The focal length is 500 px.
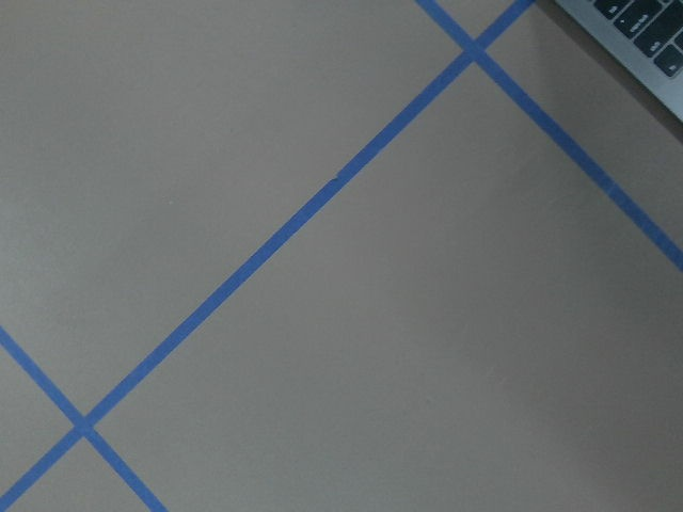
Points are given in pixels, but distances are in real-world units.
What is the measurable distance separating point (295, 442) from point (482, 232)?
0.672ft

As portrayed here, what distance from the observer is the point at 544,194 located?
0.35 m

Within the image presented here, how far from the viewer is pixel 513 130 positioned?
0.35m

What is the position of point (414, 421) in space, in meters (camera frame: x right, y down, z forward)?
(0.053, 0.118, 0.358)

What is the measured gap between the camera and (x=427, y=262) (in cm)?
35.4

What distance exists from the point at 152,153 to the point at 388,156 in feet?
0.57

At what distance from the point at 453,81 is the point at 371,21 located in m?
0.07

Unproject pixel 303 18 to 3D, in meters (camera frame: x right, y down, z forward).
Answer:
(-0.027, -0.172, 0.356)

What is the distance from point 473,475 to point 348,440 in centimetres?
9.3

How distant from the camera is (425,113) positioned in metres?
0.35

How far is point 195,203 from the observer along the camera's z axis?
0.36 metres

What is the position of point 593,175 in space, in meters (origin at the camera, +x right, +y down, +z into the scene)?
(0.175, -0.057, 0.343)

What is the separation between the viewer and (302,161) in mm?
358

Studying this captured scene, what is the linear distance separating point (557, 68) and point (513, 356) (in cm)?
20.4

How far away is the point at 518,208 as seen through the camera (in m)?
0.35

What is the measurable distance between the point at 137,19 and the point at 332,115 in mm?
162

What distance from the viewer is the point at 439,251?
0.35 meters

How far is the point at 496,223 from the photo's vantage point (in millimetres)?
350
